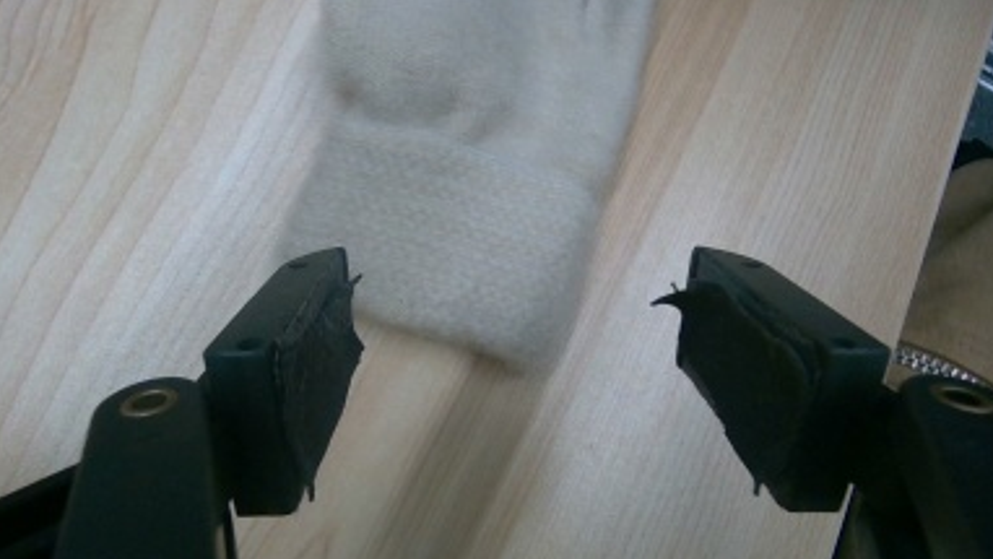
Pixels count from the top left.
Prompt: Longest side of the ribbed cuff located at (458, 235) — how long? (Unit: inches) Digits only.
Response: 3.1

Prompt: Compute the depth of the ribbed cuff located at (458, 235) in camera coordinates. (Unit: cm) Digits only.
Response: 14.5

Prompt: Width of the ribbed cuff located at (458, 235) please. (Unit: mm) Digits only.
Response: 50

